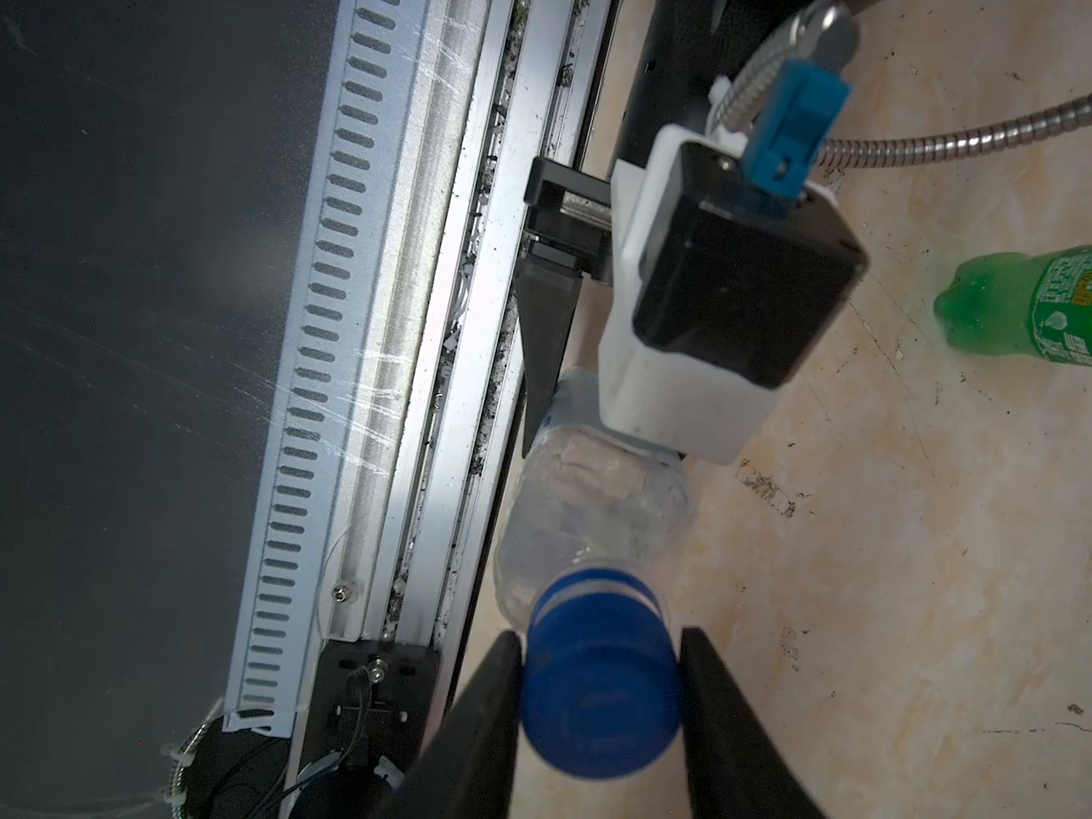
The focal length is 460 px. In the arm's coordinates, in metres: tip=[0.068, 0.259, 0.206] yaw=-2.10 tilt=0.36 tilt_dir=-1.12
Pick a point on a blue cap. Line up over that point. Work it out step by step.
Blue cap: at (598, 697)
Where the gripper would land: (604, 664)
Gap right in the picture ≈ -0.004 m
Gap up in the picture ≈ 0.002 m
Picture right, in the arm's axes = (cos(yaw), sin(yaw)) = (cos(-2.10), sin(-2.10)) = (-0.505, -0.863)
Picture up, in the arm's axes = (-sin(yaw), cos(yaw)) = (0.863, -0.505)
Move = gap right * picture right + gap up * picture up = -0.004 * (-0.505, -0.863) + 0.002 * (0.863, -0.505) = (0.004, 0.002) m
New position = tip + move = (0.068, 0.259) + (0.004, 0.002) = (0.072, 0.261) m
Distance to move = sqrt(0.004^2 + 0.002^2) = 0.004 m
Lined up before moving (within 0.02 m)? 0.004 < 0.02, so yes
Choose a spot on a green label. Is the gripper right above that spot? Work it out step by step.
Green label: at (1069, 312)
Where the gripper would land: (604, 664)
Gap right in the picture ≈ 0.270 m
Gap up in the picture ≈ 0.072 m
Picture right, in the arm's axes = (cos(yaw), sin(yaw)) = (cos(-2.10), sin(-2.10)) = (-0.505, -0.863)
Picture up, in the arm's axes = (-sin(yaw), cos(yaw)) = (0.863, -0.505)
Move = gap right * picture right + gap up * picture up = 0.270 * (-0.505, -0.863) + 0.072 * (0.863, -0.505) = (-0.074, -0.269) m
New position = tip + move = (0.068, 0.259) + (-0.074, -0.269) = (-0.006, -0.010) m
Distance to move = sqrt((-0.074)^2 + (-0.269)^2) = 0.279 m
Lined up (within 0.02 m)? 0.279 >= 0.02, so no
